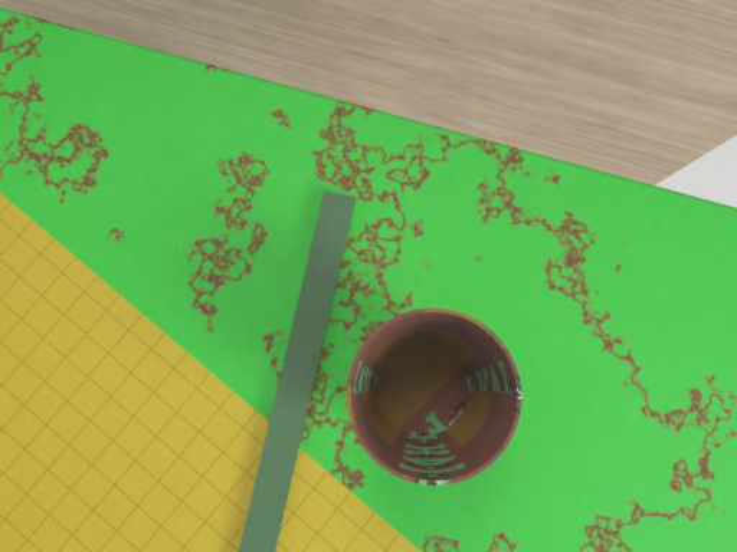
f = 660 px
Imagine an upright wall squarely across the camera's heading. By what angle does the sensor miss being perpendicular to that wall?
7°
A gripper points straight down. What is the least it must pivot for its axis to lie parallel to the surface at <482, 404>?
13°
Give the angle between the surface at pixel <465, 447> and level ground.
79°
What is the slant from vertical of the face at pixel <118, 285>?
88°
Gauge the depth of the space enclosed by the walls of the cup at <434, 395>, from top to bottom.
50 mm
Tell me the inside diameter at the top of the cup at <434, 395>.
55 mm
